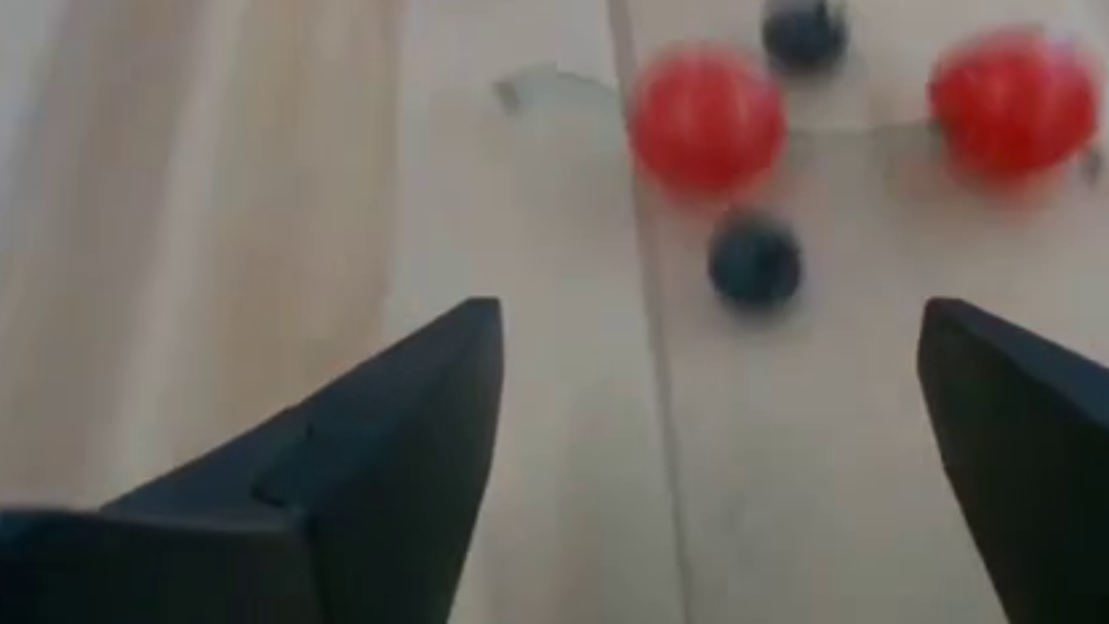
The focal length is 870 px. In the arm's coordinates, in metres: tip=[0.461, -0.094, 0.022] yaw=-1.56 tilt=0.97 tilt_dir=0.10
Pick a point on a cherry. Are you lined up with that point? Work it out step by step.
Cherry: at (705, 100)
Spot straight below the gripper: (742, 421)
Error right in the image ≈ -0.002 m
Error up in the image ≈ 0.045 m
Image right, in the arm's axes = (cos(yaw), sin(yaw)) = (cos(-1.56), sin(-1.56)) = (0.011, -1.000)
Image up, in the arm's axes = (-sin(yaw), cos(yaw)) = (1.000, 0.011)
Move = error right × image right + error up × image up = -0.002 × (0.011, -1.000) + 0.045 × (1.000, 0.011) = (0.045, 0.002) m
Goal = tip + move = (0.461, -0.094) + (0.045, 0.002) = (0.506, -0.092) m
Length of the move = √(0.045² + 0.002²) = 0.045 m
Lined up (within 0.02 m)? 0.045 ≥ 0.02, so no
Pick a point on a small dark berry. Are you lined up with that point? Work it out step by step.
Small dark berry: at (758, 254)
Spot straight below the gripper: (742, 421)
Error right in the image ≈ 0.004 m
Error up in the image ≈ 0.026 m
Image right, in the arm's axes = (cos(yaw), sin(yaw)) = (cos(-1.56), sin(-1.56)) = (0.011, -1.000)
Image up, in the arm's axes = (-sin(yaw), cos(yaw)) = (1.000, 0.011)
Move = error right × image right + error up × image up = 0.004 × (0.011, -1.000) + 0.026 × (1.000, 0.011) = (0.026, -0.004) m
Goal = tip + move = (0.461, -0.094) + (0.026, -0.004) = (0.487, -0.098) m
Length of the move = √(0.026² + (-0.004)²) = 0.026 m
Lined up (within 0.02 m)? 0.026 ≥ 0.02, so no
